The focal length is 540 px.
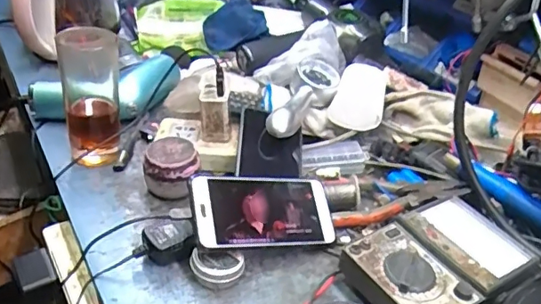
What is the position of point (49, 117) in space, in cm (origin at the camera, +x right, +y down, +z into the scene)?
(-29.9, -4.7, 72.4)

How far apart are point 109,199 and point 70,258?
7.9 centimetres

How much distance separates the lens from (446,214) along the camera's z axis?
0.58 metres

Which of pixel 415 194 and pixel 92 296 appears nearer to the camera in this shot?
pixel 92 296

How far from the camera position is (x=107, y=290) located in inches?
19.39

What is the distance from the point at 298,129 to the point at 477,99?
363 mm

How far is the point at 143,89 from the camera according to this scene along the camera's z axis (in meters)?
0.72

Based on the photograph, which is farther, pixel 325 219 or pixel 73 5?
pixel 73 5

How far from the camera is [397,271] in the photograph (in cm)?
48.7

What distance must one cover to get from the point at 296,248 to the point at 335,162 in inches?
5.84

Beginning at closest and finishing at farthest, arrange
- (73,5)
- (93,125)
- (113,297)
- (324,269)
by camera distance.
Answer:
(113,297), (324,269), (93,125), (73,5)

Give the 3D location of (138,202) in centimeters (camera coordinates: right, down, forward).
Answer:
(-14.9, 5.7, 60.5)

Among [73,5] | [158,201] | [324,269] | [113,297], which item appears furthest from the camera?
[73,5]

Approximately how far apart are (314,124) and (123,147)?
9.89 inches

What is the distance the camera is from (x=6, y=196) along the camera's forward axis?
74.2cm

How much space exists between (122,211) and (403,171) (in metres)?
0.34

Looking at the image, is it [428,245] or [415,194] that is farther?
[415,194]

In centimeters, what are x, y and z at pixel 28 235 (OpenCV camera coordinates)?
(-32.3, 11.2, 71.6)

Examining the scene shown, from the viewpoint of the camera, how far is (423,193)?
61.9 cm

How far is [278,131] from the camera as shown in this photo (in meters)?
0.63

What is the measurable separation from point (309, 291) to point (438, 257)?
0.13 metres

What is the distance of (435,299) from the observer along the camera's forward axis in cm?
46.8

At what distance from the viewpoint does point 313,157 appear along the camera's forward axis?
67.1 centimetres
